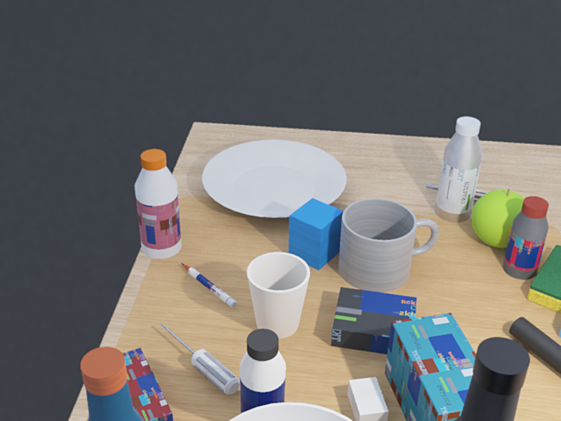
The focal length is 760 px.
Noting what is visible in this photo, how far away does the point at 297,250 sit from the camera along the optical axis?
97.9 cm

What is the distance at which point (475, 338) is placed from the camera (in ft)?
2.874

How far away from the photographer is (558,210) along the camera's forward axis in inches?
42.93

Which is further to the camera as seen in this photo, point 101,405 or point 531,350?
point 531,350

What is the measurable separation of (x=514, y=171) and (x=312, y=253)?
0.401m

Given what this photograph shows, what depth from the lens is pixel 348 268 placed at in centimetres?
94.0

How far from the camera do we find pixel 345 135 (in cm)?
126.0

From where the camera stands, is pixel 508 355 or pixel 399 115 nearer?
pixel 508 355

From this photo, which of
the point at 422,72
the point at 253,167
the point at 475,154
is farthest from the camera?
the point at 422,72

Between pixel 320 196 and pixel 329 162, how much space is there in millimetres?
77

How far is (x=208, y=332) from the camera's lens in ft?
2.881

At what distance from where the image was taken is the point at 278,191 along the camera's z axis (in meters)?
1.114

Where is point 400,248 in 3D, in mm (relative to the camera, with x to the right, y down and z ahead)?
(143, 46, 908)

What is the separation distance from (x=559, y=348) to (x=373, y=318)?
0.203m

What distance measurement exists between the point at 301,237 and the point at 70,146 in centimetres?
163.4

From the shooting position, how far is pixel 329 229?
0.953 m

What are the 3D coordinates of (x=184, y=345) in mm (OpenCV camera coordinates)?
(-106, 150, 844)
